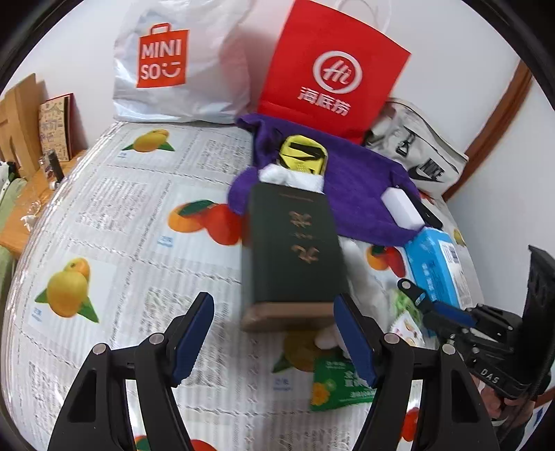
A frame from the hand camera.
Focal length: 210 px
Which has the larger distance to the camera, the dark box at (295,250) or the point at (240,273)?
the point at (240,273)
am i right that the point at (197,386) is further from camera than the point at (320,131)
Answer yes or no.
no
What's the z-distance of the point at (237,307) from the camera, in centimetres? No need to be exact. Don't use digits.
eighteen centimetres
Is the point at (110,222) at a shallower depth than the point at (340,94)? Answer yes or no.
yes
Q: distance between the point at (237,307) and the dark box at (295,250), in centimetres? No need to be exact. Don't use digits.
eight centimetres
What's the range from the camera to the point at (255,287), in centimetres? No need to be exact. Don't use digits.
fourteen centimetres
